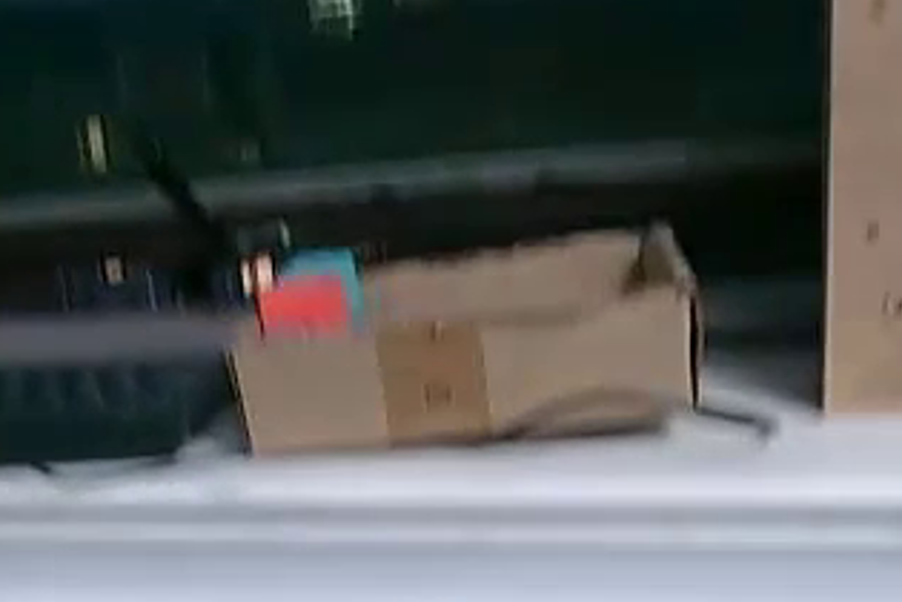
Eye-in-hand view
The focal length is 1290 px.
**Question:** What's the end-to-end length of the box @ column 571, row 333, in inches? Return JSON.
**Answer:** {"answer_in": 7.4}

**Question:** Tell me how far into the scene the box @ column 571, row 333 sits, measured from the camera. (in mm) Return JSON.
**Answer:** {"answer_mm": 520}

